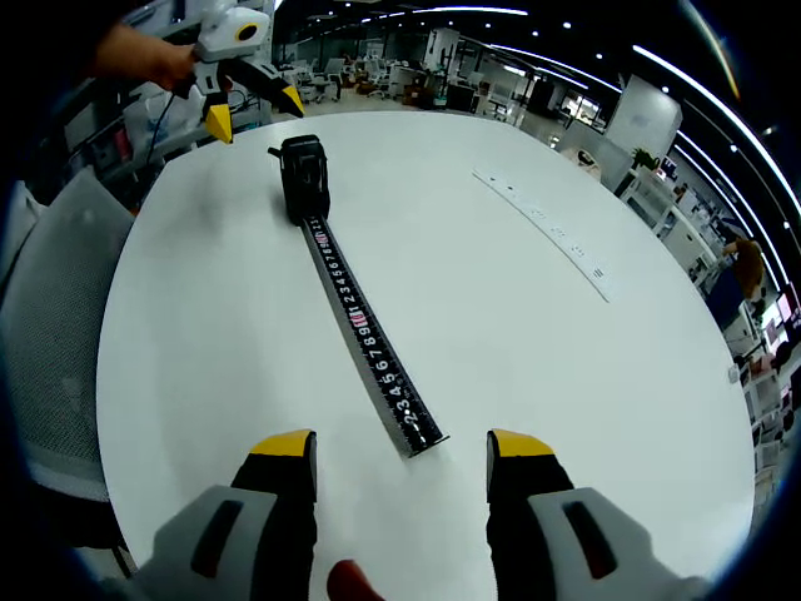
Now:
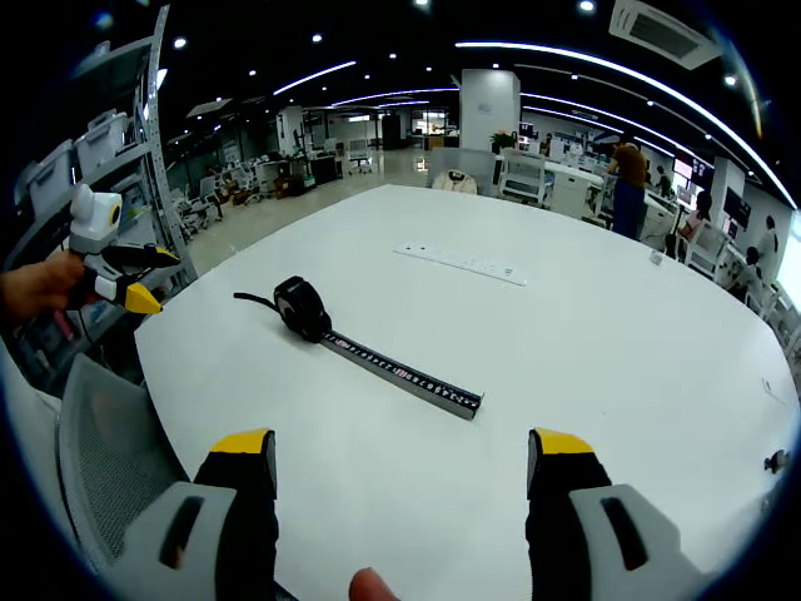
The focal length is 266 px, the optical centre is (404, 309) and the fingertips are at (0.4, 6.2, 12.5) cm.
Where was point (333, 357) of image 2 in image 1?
[303, 251]
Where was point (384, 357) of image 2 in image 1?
[357, 283]
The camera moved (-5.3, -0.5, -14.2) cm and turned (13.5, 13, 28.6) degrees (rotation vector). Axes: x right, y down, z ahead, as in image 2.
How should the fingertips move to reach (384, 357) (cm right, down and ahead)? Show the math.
Match in image 1: (357, 283)
Lens distortion: small
With the camera's turn undone = (357, 283) rotated by (-13.5, -13, -28.6) degrees = (301, 388)
Shift in x = 301 - 384 = -83 px
Pixels from centre = 301 - 404 = -103 px
Depth = (focal length · move right - pixels from centre · move ahead) / shift = (266 · (-5.3) - (-103) · (-14.2)) / (-83) = (-1409.8 - 1462.6) / (-83) = -2872.4 / (-83) = 34.6 cm
Right of the camera ≈ -2.6 cm
Down from the camera ≈ 6.4 cm
From the fingertips = (right, down, depth) - fingertips = (-2.6, 6.4, 34.6) - (0.4, 6.2, 12.5) = (-3.0, 0.2, 22.1) cm
Between the fingers? no
